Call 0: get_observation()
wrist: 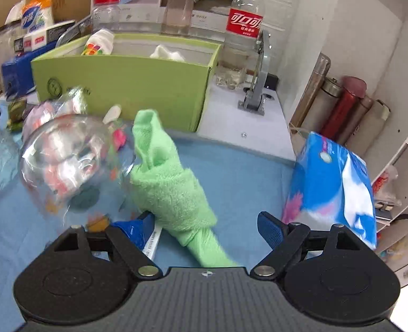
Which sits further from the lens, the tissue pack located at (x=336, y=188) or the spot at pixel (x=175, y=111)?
spot at pixel (x=175, y=111)
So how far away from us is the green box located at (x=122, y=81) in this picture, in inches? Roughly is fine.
8
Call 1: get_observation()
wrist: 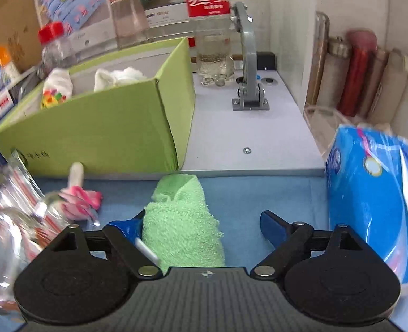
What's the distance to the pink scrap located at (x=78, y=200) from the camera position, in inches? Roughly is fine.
6
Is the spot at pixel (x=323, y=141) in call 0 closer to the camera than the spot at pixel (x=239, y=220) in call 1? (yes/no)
no
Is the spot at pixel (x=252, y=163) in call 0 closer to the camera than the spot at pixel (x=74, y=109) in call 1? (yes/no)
no
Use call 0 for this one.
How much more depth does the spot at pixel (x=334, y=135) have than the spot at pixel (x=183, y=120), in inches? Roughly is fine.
10
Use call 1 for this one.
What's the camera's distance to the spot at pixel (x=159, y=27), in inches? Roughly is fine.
11
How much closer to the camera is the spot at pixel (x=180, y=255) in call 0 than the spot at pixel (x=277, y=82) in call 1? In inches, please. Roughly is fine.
5
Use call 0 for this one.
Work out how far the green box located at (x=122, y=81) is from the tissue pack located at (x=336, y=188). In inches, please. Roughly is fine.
10
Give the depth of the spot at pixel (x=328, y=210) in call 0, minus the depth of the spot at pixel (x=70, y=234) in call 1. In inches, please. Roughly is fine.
3
